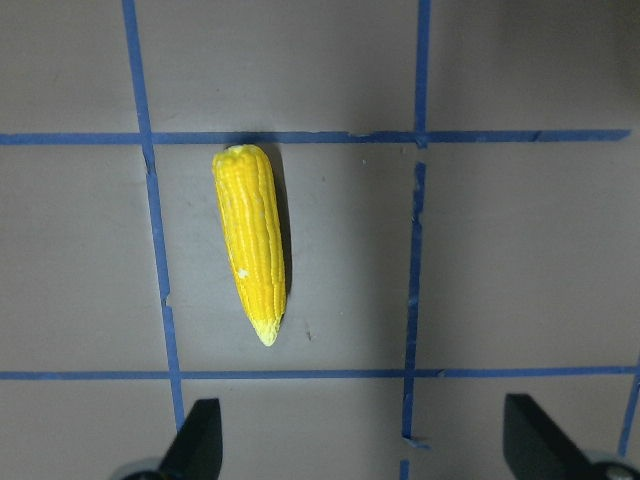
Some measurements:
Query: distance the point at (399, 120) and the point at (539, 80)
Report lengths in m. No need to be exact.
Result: 0.12
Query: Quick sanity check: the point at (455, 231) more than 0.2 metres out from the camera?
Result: yep
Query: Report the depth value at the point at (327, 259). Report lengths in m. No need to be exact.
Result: 0.44
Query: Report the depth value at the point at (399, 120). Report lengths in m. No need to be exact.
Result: 0.40
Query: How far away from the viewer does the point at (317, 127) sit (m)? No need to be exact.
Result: 0.40
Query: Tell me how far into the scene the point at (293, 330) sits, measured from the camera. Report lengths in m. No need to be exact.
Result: 0.46
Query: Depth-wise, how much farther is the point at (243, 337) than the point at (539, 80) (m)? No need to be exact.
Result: 0.08
